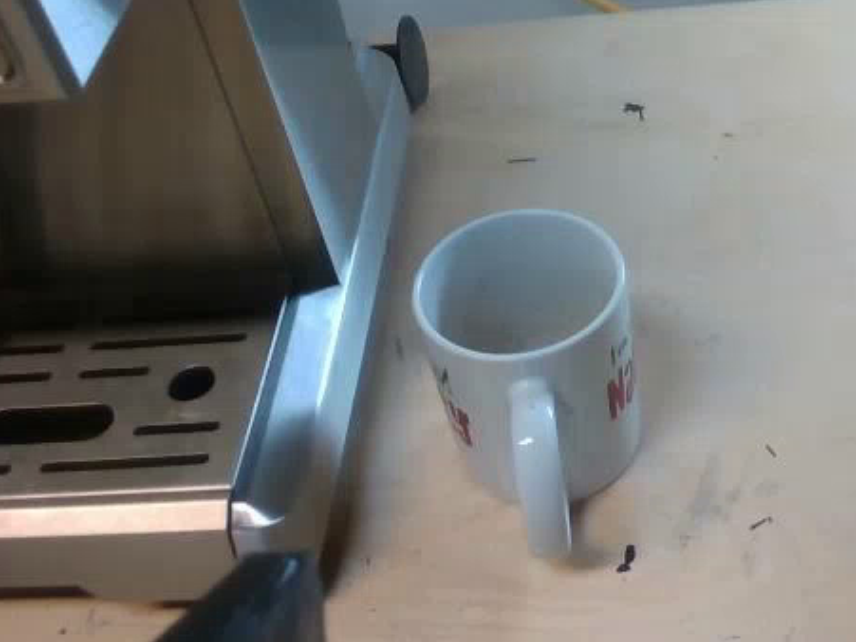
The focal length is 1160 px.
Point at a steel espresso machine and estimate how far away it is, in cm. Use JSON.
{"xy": [181, 145], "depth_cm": 45.7}
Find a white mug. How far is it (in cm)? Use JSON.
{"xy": [522, 301], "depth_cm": 48.4}
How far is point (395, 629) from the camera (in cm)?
45.1
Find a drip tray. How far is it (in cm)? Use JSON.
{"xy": [88, 415], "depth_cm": 47.1}
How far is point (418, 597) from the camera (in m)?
0.459
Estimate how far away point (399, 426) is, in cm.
51.8
